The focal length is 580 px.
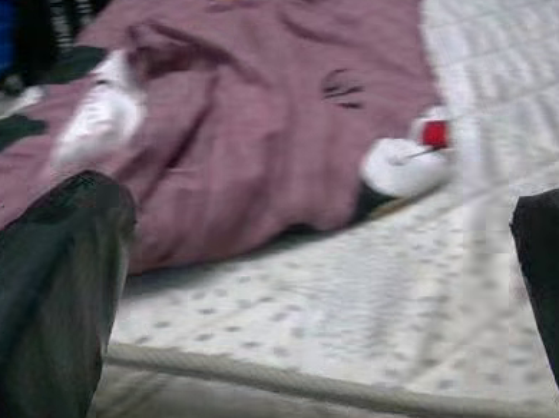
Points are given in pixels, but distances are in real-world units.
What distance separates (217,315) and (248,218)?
65 mm

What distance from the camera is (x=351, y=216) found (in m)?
0.418

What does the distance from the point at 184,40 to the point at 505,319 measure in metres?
0.304

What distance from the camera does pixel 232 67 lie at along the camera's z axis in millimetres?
434

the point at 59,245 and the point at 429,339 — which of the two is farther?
the point at 429,339

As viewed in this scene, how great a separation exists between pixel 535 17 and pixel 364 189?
521mm

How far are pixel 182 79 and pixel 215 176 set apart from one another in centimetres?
11.0

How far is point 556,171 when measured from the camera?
488 mm

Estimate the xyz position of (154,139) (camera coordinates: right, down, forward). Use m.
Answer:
(-0.079, -0.044, 0.365)

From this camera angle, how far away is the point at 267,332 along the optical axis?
345mm

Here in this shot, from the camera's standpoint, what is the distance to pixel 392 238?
0.414 m

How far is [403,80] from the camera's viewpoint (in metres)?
0.542

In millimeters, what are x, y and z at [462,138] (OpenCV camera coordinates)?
(165, -64, 525)

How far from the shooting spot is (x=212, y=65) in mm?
445

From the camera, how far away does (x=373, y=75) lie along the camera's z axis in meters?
0.551

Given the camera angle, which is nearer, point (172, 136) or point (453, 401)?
point (453, 401)

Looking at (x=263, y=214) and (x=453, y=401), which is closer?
(x=453, y=401)

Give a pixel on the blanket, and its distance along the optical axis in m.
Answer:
(252, 85), 0.424 m
